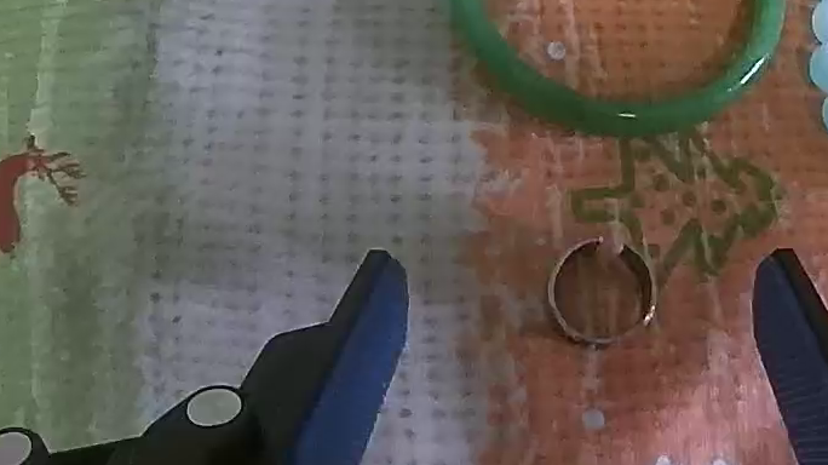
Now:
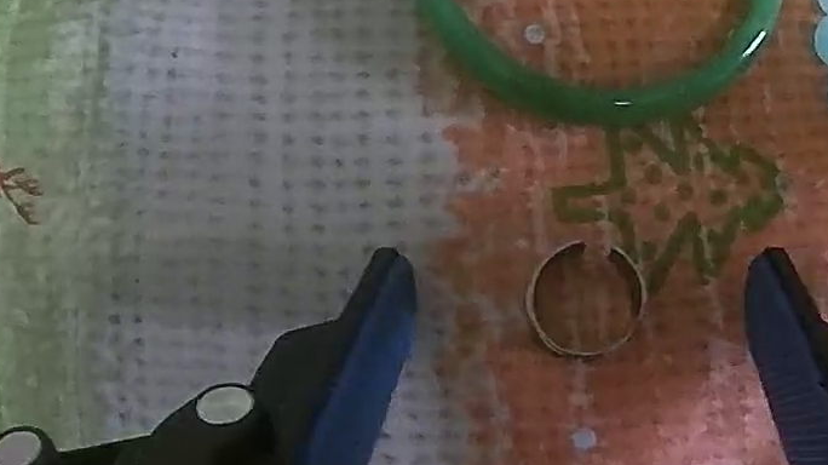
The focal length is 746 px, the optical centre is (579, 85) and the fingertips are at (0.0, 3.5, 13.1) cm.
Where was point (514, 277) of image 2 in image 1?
[533, 271]
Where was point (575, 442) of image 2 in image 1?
[585, 423]
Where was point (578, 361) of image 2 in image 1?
[591, 348]
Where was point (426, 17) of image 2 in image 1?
[459, 30]
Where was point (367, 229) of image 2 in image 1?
[397, 220]
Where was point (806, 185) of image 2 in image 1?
[799, 197]
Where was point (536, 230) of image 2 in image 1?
[554, 228]
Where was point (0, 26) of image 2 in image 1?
[48, 18]
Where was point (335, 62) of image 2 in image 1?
[374, 67]
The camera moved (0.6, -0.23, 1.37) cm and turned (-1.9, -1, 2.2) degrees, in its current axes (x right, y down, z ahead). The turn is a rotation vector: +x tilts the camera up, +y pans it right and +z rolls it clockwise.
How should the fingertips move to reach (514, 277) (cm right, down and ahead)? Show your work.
Same point in image 1: (533, 271)
Lens distortion: small
With the camera's turn undone = (533, 271) rotated by (1.9, 1, -2.2) degrees = (553, 246)
Shift in x = 553 − 514 = 39 px
Pixels from centre = 553 − 579 = -26 px
Depth = (focal length × move right − pixels from centre × move ahead) ÷ shift = (746 × 0.6 − (-26) × 1.37) ÷ 39 = (447.6 − (-35.62)) ÷ 39 = 483.22 ÷ 39 = 12.4 cm
Right of the camera = (x − centre x) × depth ÷ focal length = (514 − 579) × 12.4 ÷ 746 = -1.1 cm
Down from the camera = (y − centre y) × depth ÷ focal length = (277 − 85) × 12.4 ÷ 746 = 3.2 cm
From the fingertips = (right, down, depth) − fingertips = (-1.1, 3.2, 12.4) − (0.0, 3.5, 13.1) = (-1.1, -0.3, -0.7) cm
Would the fingertips close on that exact spot? yes
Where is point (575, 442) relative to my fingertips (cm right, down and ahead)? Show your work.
Same point in image 1: (585, 423)
Lens distortion: large, but it mostly cancels out here
With the camera's turn undone = (585, 423) rotated by (1.9, 1, -2.2) degrees = (610, 393)
Shift in y = 393 − 442 = -49 px
Pixels from centre = 393 − 85 = 308 px
Depth = (focal length × move down − pixels from centre × move ahead) ÷ shift = (746 × (-0.23) − 308 × 1.37) ÷ (-49) = (-171.58 − 421.96) ÷ (-49) = -593.54 ÷ (-49) = 12.1 cm
Right of the camera ≈ -0.1 cm
Down from the camera ≈ 6.3 cm
From the fingertips = (right, down, depth) − fingertips = (-0.1, 6.3, 12.1) − (0.0, 3.5, 13.1) = (-0.1, 2.8, -1.0) cm
Would the fingertips close on that exact spot? no
